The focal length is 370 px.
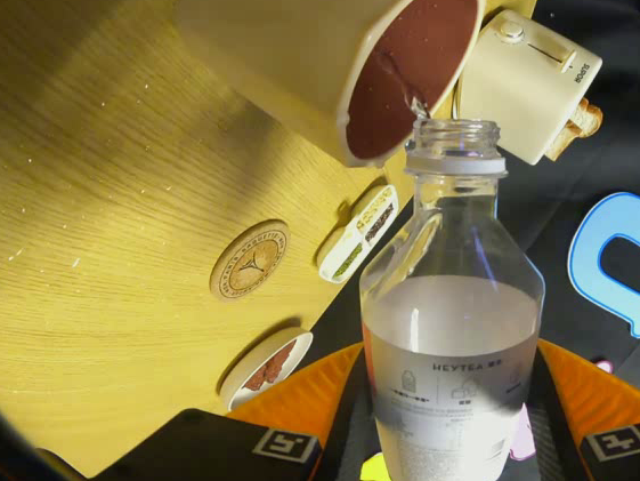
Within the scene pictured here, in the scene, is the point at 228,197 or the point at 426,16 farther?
the point at 228,197

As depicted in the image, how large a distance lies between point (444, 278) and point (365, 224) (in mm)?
355

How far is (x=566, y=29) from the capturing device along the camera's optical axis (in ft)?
2.197

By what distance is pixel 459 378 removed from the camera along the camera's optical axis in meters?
0.096

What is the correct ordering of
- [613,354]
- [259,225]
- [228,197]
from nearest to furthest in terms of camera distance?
[228,197], [259,225], [613,354]

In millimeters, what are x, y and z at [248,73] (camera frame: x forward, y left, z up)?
(109, 27, 58)

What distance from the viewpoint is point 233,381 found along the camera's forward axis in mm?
418

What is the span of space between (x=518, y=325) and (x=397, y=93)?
0.340 feet

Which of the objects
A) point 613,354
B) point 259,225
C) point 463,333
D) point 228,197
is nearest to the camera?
point 463,333

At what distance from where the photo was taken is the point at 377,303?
111 mm

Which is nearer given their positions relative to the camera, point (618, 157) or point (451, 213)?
point (451, 213)

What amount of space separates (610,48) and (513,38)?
0.652 metres

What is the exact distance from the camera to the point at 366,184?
1.448 ft

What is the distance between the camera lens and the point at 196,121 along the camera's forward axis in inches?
7.56

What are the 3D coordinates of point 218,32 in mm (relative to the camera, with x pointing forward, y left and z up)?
(110, 43, 78)

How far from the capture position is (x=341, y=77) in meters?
0.081

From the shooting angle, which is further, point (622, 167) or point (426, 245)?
point (622, 167)

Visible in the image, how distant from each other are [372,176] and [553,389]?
1.249 ft

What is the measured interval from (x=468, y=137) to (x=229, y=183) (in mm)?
188

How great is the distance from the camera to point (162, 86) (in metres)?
0.159

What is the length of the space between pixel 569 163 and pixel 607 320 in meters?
0.405

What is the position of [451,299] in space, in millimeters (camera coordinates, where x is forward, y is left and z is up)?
(96, -34, -19)

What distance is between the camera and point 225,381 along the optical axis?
42.5cm
